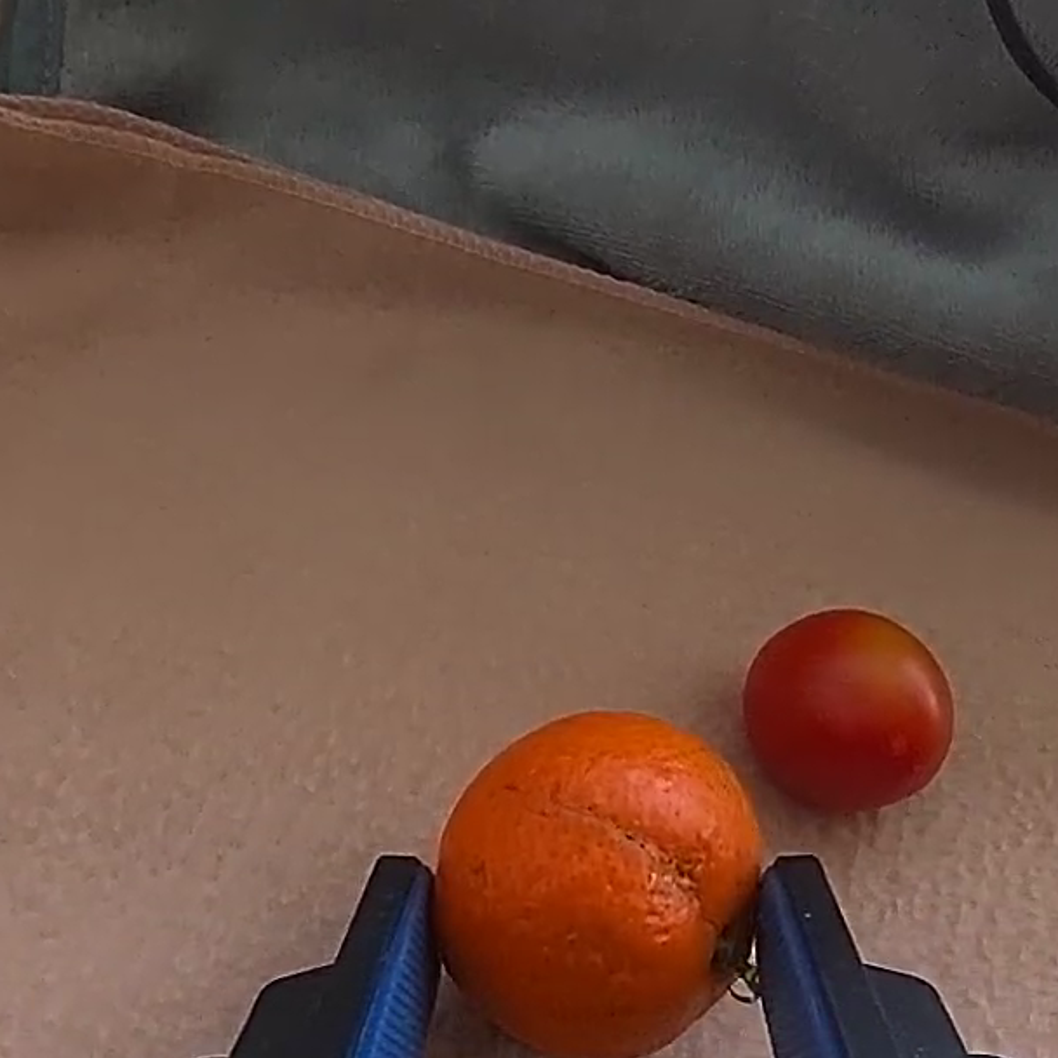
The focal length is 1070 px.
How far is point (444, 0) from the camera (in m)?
0.19
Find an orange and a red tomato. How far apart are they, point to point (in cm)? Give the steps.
Orange: at (595, 863), depth ≈ 10.6 cm
Red tomato: at (846, 698), depth ≈ 15.0 cm
Difference in the image plane ≈ 3.8 cm
Depth difference = 15.0 - 10.6 = 4.4 cm
Distance = √(difference in the image plane² + depth difference²) = √(3.8² + 4.4²) = 5.8 cm
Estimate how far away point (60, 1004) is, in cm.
11.2
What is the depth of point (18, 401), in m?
0.17
